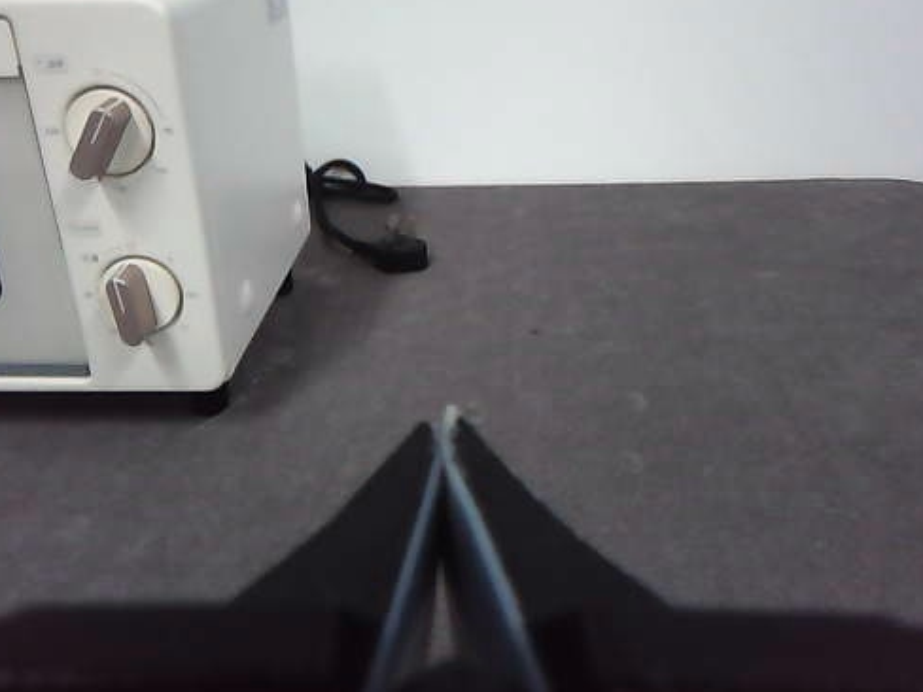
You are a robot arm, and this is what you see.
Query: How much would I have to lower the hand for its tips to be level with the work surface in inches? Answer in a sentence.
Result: The drop is 6.3 inches.
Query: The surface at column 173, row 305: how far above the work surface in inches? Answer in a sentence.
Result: It's 2.9 inches up.
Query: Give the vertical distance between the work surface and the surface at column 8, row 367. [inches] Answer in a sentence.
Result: It's 1.5 inches up.
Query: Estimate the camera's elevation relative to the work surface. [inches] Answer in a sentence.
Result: The camera is at 9.4 inches.
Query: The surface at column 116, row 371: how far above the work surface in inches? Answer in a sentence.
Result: Its height is 1.5 inches.
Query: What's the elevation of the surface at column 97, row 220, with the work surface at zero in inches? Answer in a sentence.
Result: Its height is 4.5 inches.
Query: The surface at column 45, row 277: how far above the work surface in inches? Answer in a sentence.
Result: Its height is 3.4 inches.
